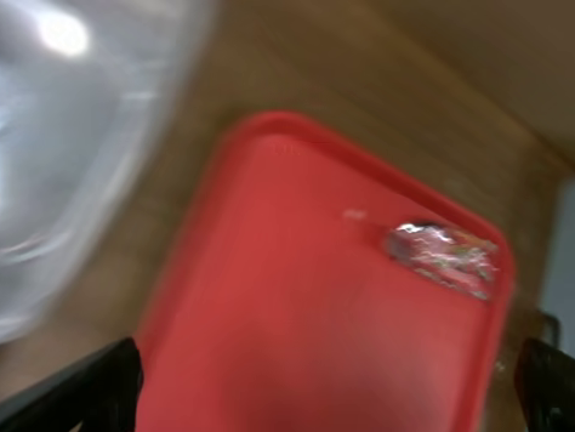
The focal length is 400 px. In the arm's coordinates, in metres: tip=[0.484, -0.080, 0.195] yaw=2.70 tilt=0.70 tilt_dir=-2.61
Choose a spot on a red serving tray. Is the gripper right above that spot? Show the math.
Red serving tray: at (305, 341)
Going straight down, the gripper lands at: (206, 292)
Offset right in the picture ≈ 0.075 m
Offset up in the picture ≈ -0.040 m
Picture right, in the arm's axes = (cos(yaw), sin(yaw)) = (cos(2.70), sin(2.70)) = (-0.904, 0.427)
Picture up, in the arm's axes = (-sin(yaw), cos(yaw)) = (-0.427, -0.904)
Move = offset right * picture right + offset up * picture up = 0.075 * (-0.904, 0.427) + (-0.040) * (-0.427, -0.904) = (-0.051, 0.068) m
Goal = tip + move = (0.484, -0.080) + (-0.051, 0.068) = (0.433, -0.012) m
Length of the move = sqrt((-0.051)^2 + 0.068^2) = 0.085 m
Lined up (within 0.02 m)? 0.085 >= 0.02, so no
